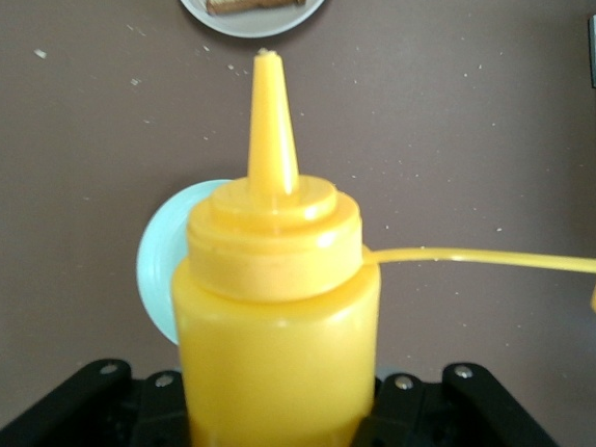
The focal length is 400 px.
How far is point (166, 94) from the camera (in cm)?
47.9
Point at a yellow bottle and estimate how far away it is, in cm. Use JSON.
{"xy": [276, 293], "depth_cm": 7.6}
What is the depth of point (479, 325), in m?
0.449
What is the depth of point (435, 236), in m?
0.455
